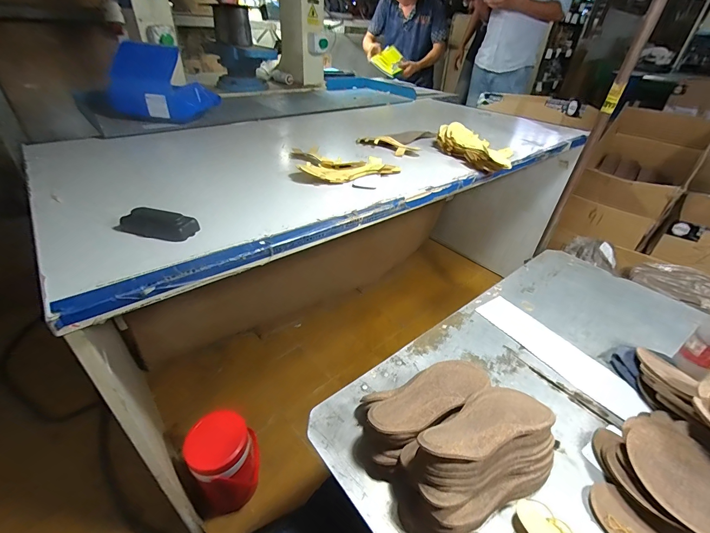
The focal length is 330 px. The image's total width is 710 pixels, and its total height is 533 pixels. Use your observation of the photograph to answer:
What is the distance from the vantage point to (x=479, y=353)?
0.733m

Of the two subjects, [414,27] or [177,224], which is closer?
[177,224]

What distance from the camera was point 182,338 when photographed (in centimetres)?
109.9

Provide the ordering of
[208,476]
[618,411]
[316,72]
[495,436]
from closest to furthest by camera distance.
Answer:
[495,436] → [618,411] → [208,476] → [316,72]

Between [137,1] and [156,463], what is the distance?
140.1 centimetres

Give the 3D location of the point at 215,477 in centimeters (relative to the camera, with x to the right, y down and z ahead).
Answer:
(-30.2, 45.7, 71.7)

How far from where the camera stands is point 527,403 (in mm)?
530

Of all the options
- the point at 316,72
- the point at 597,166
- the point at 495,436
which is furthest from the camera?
the point at 597,166

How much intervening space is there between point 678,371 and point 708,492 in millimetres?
262

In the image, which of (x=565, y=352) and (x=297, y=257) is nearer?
(x=565, y=352)

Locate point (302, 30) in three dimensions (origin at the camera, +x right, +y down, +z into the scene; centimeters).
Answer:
(-24.5, -110.6, 155.0)

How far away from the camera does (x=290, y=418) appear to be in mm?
1051

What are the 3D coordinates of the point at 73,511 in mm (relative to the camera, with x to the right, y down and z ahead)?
(-710, 617, 834)

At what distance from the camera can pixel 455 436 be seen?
440mm

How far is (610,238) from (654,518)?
4.668ft

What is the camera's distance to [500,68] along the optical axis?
2014 millimetres

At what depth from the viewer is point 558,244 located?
5.650 ft

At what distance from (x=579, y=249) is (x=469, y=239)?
1.672 feet

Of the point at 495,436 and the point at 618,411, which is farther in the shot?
the point at 618,411

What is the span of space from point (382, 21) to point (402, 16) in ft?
0.628

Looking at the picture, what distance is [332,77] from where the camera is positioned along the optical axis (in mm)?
1751

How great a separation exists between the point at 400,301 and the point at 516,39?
165.9cm

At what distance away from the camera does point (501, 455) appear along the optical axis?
0.470 m
